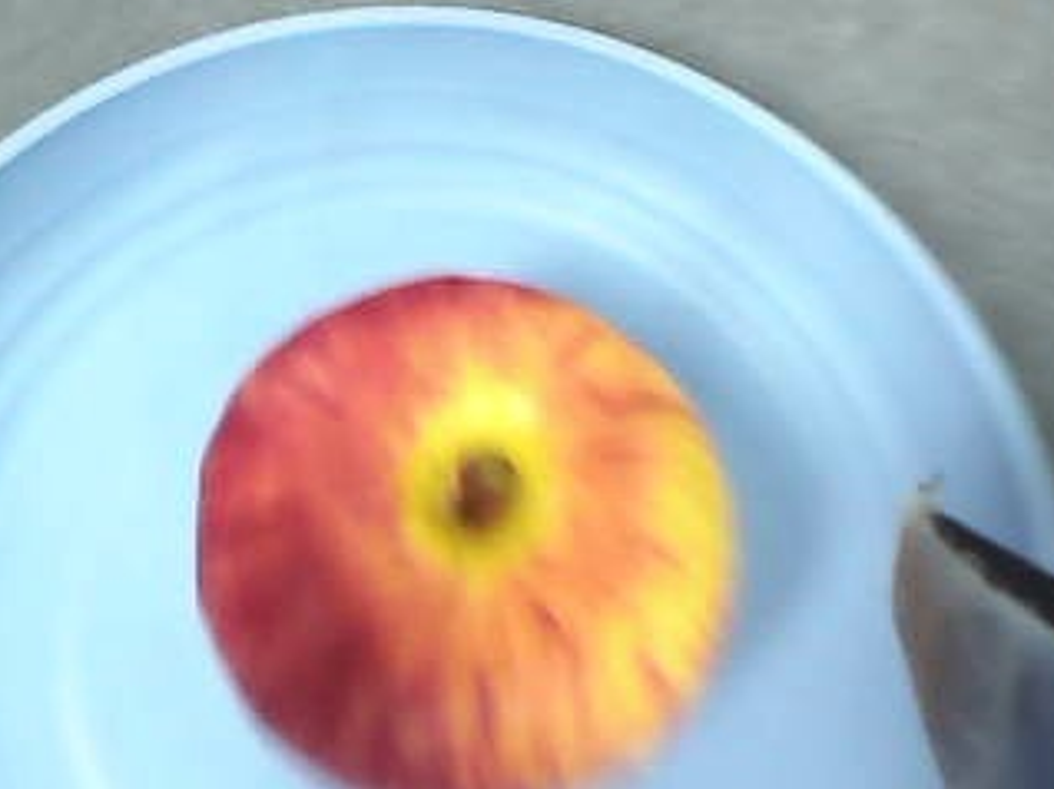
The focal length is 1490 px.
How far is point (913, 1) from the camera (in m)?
0.278
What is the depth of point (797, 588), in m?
0.248
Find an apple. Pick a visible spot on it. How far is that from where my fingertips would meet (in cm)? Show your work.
Where the fingertips would meet: at (439, 545), depth ≈ 13.4 cm
Apple: at (468, 545), depth ≈ 18.1 cm
Forward = object depth - fingertip depth = 18.1 - 13.4 = 4.7 cm
Right of the fingertips ≈ 0.4 cm
Down from the fingertips ≈ 0.9 cm
Straight-line distance = √(forward² + right² + down²) = √(4.7² + 0.4² + 0.9²) = 4.8 cm
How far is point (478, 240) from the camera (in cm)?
26.6
